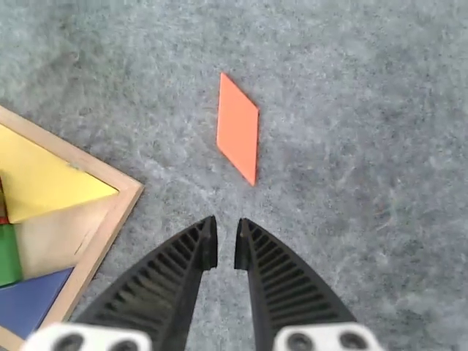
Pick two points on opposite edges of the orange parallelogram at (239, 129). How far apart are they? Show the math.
Real span ≈ 2.6 cm
Edge pixels: (216, 128), (258, 130)
Span in the image = √((258 − 216)² + (130 − 128)²) = 42 px
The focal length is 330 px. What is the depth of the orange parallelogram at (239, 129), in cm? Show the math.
Depth = focal length × real span / span in the image = 330 × 2.6 / 42 = 20.4 cm
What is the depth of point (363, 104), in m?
0.22
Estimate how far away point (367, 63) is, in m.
0.22
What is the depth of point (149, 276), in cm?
9.5
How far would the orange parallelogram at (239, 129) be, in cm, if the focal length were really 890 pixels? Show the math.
Depth = focal length × real span / span in the image = 890 × 2.6 / 42 = 55.1 cm
